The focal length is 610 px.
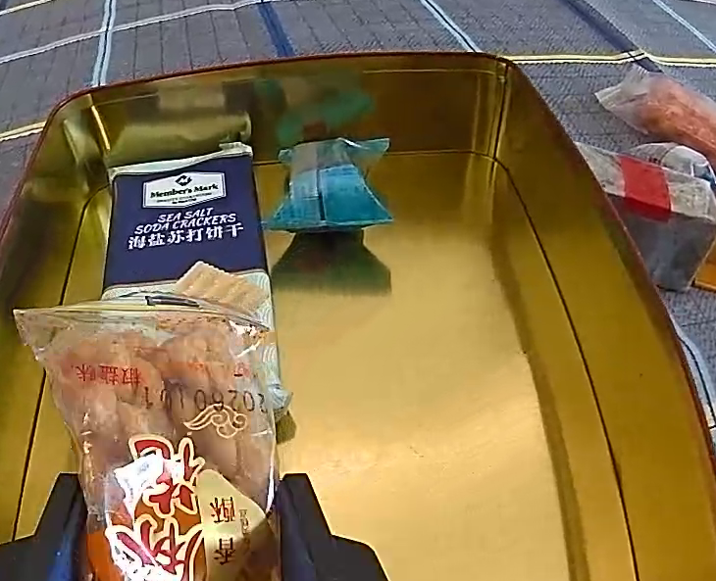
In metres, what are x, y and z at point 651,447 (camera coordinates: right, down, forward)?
(0.080, 0.038, 0.143)

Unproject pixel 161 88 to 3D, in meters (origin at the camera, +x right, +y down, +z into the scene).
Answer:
(-0.070, -0.077, 0.208)

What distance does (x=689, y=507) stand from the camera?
121 millimetres

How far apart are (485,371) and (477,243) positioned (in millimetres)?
55

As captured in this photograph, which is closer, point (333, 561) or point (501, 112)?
point (333, 561)

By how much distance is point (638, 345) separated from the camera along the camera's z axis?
0.151m

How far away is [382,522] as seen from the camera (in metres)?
0.155

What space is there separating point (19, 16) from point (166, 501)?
44.8 cm

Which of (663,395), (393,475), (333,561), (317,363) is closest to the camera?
(333,561)

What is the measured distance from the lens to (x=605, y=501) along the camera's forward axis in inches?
6.26

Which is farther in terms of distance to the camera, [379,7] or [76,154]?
[379,7]

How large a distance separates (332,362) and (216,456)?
0.285 feet

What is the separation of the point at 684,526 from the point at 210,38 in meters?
0.330

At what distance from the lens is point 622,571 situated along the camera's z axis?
0.477 feet

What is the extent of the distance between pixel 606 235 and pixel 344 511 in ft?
0.351

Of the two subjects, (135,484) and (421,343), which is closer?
(135,484)

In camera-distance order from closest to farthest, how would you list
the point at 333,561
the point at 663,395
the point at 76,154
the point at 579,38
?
the point at 333,561, the point at 663,395, the point at 76,154, the point at 579,38

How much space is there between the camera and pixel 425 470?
0.166 meters

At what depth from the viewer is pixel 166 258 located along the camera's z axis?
0.618 ft

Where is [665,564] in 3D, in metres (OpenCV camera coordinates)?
(0.083, 0.064, 0.129)

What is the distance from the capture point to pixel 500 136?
235mm

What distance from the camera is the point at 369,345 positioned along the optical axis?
192 mm

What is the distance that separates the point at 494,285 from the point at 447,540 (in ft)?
0.298
